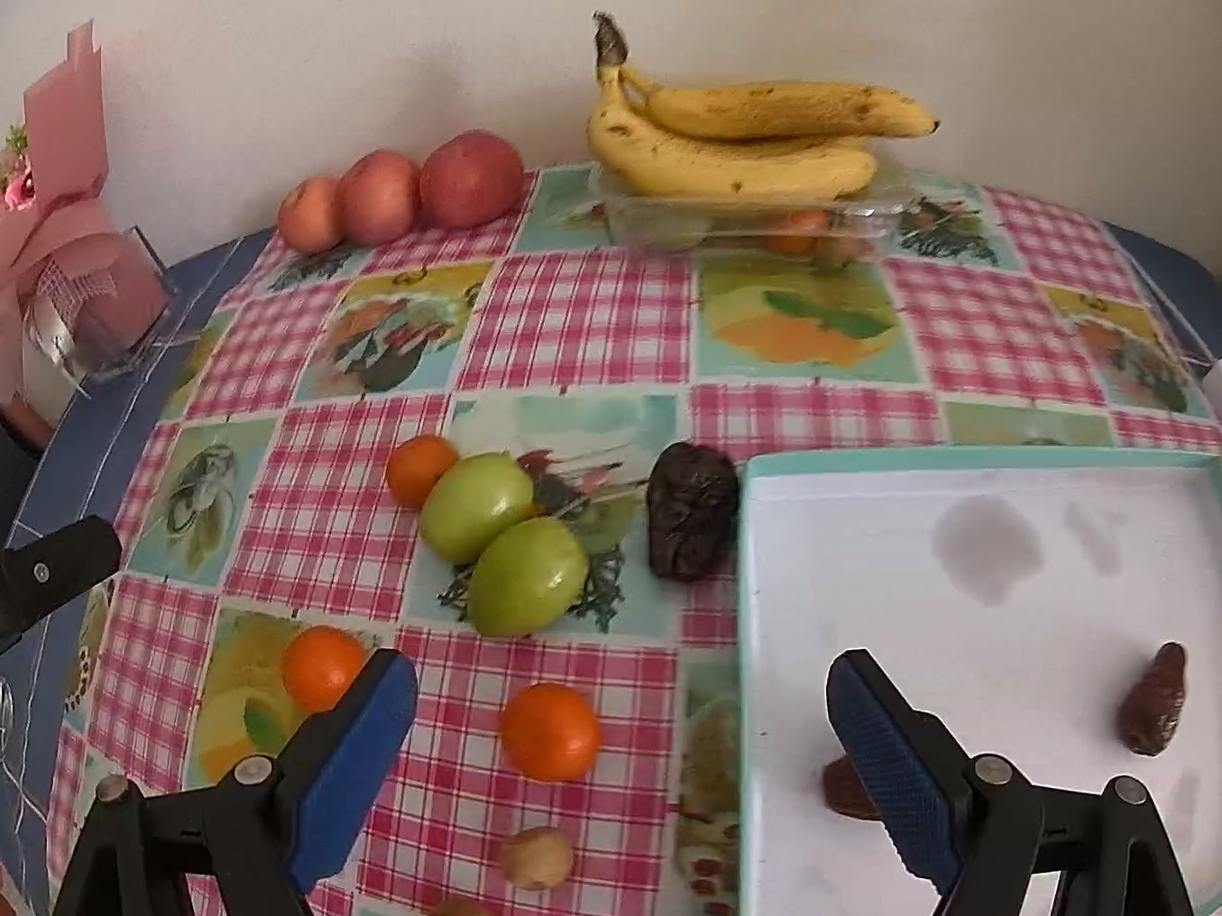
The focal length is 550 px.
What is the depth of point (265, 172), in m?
0.40
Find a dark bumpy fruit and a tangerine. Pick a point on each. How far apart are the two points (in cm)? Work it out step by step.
Dark bumpy fruit: at (693, 492), depth: about 20.6 cm
Tangerine: at (547, 725), depth: about 17.3 cm
Difference across the image: about 9.3 cm
Depth difference = 20.6 - 17.3 = 3.3 cm
Straight-line distance = sqrt(difference across the image^2 + depth difference^2) = sqrt(9.3^2 + 3.3^2) = 9.9 cm
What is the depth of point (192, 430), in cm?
31.4
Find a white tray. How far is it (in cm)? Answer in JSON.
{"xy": [1014, 586], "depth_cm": 19.1}
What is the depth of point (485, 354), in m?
0.29
